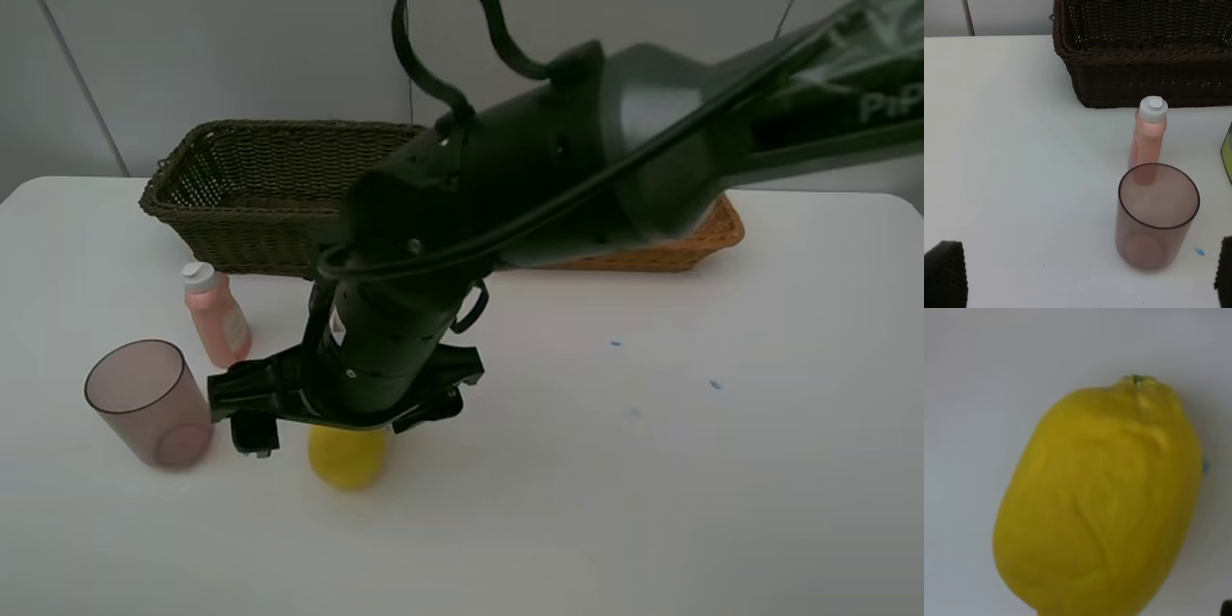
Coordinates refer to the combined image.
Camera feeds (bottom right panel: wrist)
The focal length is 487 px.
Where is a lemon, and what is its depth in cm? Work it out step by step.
Position in the image: (1098, 503)
Endpoints: (1016, 466), (1184, 536)
Apparent size = √((1184 - 1016)² + (536 - 466)²) = 182 px
Actual size ≈ 5.9 cm
Distance from the camera = focal length × actual size / apparent size = 487 × 5.9 / 182 = 15.8 cm
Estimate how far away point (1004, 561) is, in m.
0.159
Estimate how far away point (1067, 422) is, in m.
0.151
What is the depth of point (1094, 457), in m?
0.147
